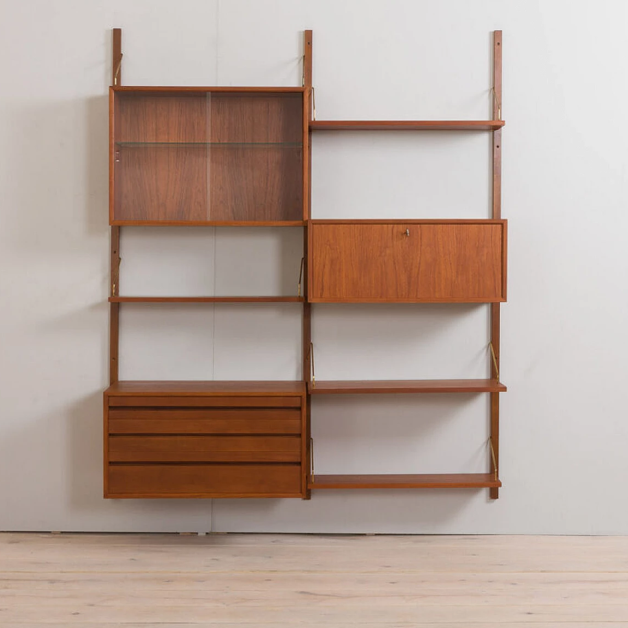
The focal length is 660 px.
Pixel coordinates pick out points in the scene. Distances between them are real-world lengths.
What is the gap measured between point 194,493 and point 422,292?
1149 mm

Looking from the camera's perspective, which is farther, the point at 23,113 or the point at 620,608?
the point at 23,113

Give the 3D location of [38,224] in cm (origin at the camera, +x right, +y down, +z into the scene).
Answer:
(-114, -37, 268)

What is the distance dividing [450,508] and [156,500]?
123cm

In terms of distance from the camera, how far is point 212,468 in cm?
249

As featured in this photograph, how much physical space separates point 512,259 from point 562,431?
0.75 metres

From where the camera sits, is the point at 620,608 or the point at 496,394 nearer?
the point at 620,608

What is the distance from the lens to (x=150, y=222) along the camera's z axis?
8.31ft

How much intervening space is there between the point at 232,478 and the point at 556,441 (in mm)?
1358

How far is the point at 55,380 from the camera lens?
8.94 feet

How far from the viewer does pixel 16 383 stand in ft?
8.92

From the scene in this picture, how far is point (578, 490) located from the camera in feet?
9.12

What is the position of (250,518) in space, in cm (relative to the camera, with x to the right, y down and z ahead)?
(-26, 85, 275)

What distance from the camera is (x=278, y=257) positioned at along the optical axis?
8.88 feet

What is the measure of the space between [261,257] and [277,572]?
1.21 meters

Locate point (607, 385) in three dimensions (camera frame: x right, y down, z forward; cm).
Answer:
(123, 30, 277)

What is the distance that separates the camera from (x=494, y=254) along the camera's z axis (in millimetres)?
2474

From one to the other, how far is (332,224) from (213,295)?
61 centimetres

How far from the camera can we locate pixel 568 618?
2100 mm

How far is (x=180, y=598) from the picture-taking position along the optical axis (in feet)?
7.22
